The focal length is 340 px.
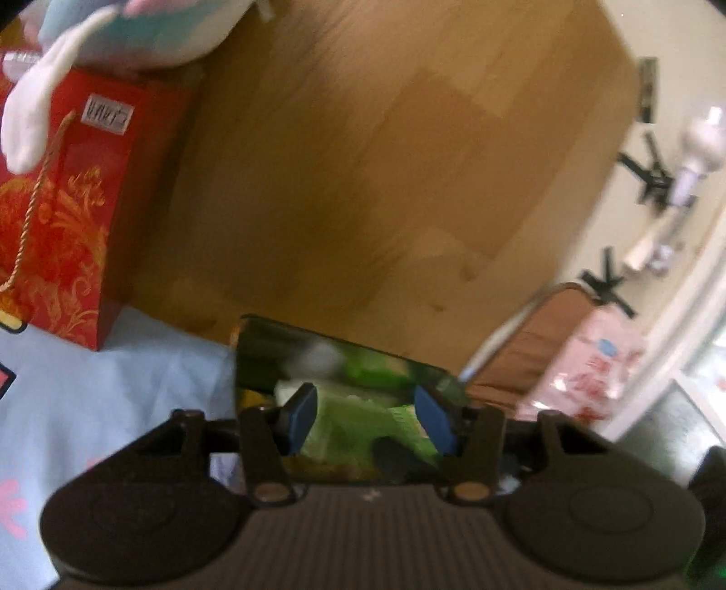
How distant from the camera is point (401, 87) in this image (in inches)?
9.25

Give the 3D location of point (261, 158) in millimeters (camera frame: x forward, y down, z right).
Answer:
(253, -129, -93)

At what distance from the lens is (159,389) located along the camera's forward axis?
0.694 feet

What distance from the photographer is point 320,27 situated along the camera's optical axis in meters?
0.20

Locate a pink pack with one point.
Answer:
[595,363]

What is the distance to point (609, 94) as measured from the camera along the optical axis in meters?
0.25

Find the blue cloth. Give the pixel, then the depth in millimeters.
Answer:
(114,390), 183 millimeters

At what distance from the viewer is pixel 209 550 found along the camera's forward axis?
41 millimetres

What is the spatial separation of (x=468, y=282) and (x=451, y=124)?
0.564 ft

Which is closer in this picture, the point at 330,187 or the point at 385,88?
the point at 385,88

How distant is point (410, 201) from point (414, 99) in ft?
0.31

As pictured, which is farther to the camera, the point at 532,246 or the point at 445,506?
the point at 532,246

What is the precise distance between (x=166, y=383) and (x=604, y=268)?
54.6cm

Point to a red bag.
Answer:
[55,218]

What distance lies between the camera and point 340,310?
358 millimetres

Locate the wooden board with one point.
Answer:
[386,182]

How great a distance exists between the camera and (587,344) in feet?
1.22

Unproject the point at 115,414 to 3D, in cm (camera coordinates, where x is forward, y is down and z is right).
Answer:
(17.0, 6.8, -17.1)

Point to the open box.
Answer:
(254,359)

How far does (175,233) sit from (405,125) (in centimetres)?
22.6

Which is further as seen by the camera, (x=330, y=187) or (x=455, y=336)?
(x=455, y=336)

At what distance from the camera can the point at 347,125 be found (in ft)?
0.82
